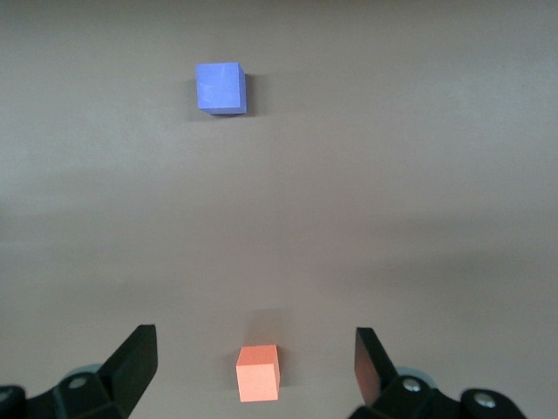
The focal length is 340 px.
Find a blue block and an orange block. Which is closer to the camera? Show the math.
Blue block: at (220, 80), depth ≈ 46.2 cm
Orange block: at (258, 377), depth ≈ 52.5 cm
Comparison: 46.2 < 52.5
Answer: blue block
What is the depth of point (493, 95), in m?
0.505
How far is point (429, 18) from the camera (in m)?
0.493
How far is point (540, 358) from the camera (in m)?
0.561
